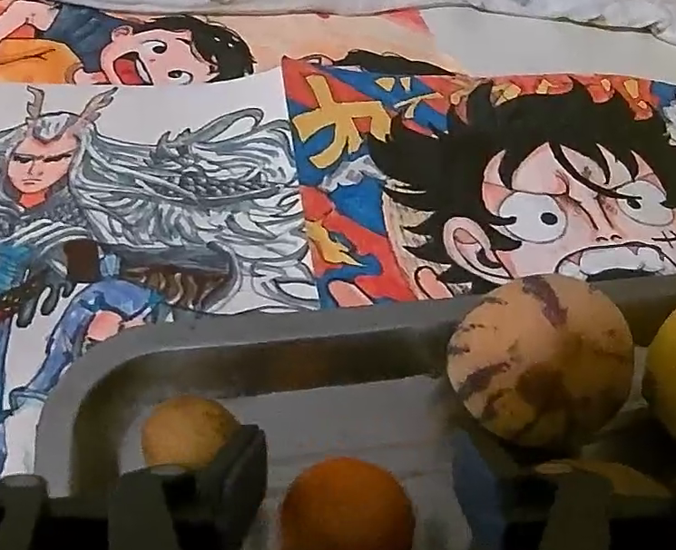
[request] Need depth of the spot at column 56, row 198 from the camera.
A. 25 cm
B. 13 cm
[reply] A.
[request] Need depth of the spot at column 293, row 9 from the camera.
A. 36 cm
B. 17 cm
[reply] A.
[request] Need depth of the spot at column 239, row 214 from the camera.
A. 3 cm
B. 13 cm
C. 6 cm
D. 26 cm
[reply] D.
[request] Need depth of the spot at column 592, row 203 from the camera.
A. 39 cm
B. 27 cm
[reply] B.
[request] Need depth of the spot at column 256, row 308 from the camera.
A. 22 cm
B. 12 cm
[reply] A.
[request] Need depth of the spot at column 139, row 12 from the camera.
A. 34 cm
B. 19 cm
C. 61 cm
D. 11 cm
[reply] A.
